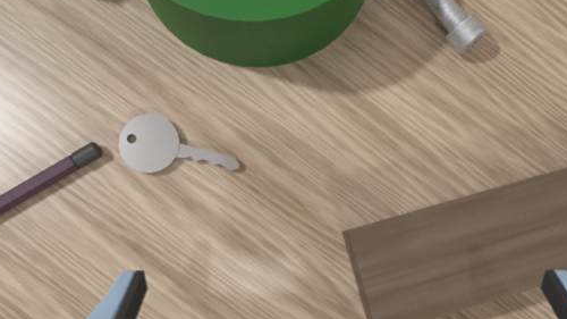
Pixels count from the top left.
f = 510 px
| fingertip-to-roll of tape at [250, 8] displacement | left by 3 cm, up by 4 cm and forward by 9 cm |
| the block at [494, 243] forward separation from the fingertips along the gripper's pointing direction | 6 cm |
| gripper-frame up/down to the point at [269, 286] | down by 6 cm |
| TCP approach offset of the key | 10 cm |
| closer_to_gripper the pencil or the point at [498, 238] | the point at [498, 238] |
